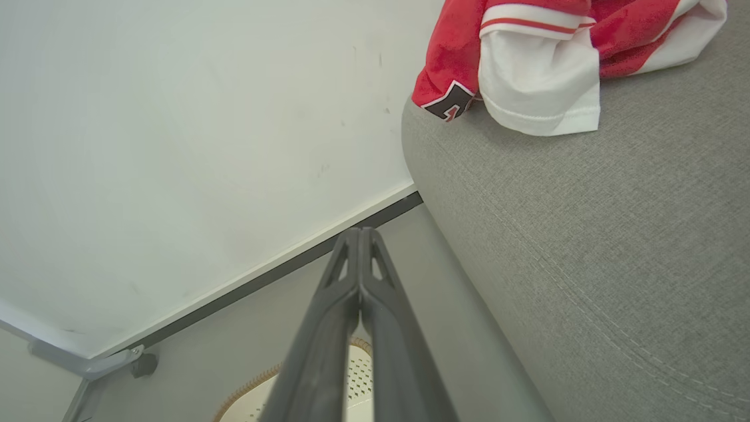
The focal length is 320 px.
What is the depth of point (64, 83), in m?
0.52
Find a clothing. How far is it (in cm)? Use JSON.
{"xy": [548, 26], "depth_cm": 21.2}
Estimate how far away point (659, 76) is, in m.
0.23
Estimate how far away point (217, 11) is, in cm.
50.1
